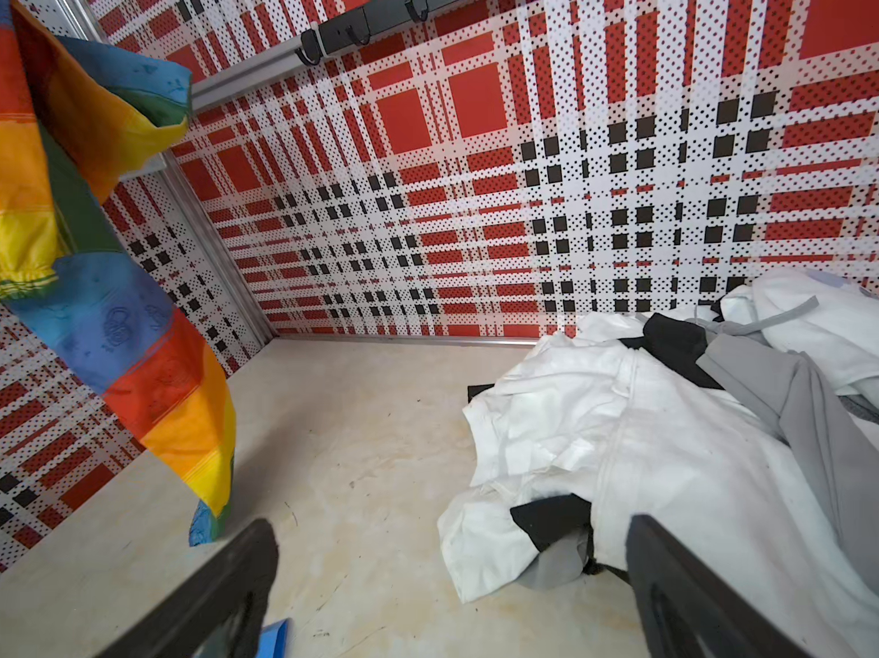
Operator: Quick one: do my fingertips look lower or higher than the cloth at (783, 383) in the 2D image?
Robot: lower
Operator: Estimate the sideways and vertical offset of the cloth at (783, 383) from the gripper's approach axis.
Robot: right by 0.259 metres / down by 0.080 metres
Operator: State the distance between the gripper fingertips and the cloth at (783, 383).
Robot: 0.324 metres
